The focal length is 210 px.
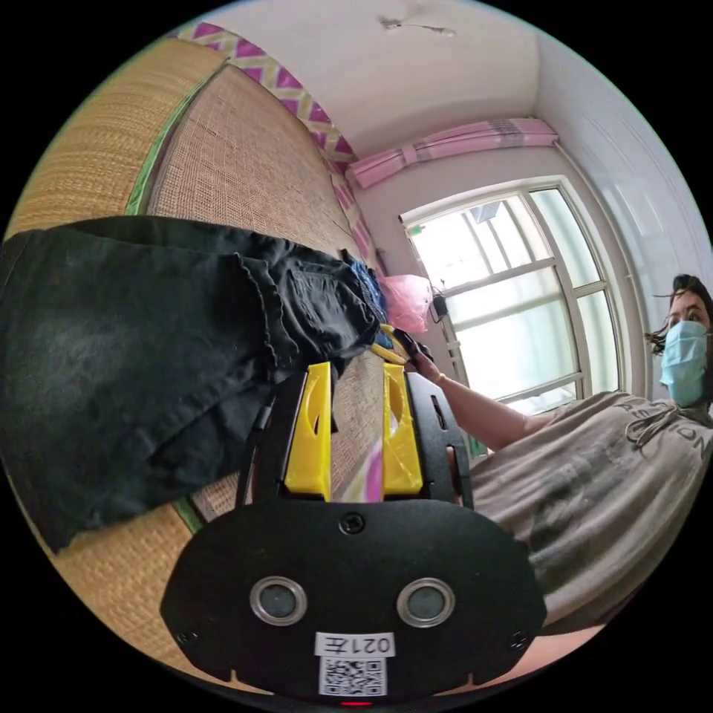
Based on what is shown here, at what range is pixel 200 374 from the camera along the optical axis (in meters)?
0.20

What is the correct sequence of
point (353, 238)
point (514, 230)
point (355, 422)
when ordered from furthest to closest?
point (514, 230) → point (353, 238) → point (355, 422)

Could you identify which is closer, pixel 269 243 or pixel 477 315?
pixel 269 243

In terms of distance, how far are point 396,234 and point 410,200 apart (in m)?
0.39

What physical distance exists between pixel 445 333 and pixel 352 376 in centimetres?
143.4

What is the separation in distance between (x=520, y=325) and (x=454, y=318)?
0.65 metres

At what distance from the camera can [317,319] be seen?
475 millimetres

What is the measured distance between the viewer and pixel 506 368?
1699mm

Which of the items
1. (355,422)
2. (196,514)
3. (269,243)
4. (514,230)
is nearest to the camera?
(196,514)

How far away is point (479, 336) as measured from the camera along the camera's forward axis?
1740 mm

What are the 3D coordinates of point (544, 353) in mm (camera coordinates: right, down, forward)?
(1764, -93, 1517)

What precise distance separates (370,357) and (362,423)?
28.1 centimetres

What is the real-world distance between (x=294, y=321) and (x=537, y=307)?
2.13m

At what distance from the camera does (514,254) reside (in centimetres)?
150.4

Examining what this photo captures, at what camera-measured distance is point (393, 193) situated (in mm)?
1621

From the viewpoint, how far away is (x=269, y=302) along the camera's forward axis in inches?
11.99

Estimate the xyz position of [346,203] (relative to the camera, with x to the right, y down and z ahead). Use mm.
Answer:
(-90, -1172, 1285)

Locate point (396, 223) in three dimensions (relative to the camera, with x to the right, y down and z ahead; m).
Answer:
(0.351, -1.302, 1.686)

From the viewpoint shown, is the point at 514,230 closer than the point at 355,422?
No

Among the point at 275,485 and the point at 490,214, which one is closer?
the point at 275,485

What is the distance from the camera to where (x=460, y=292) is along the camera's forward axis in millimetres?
1709

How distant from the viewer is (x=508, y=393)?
1.73m

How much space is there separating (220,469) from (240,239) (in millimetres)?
360
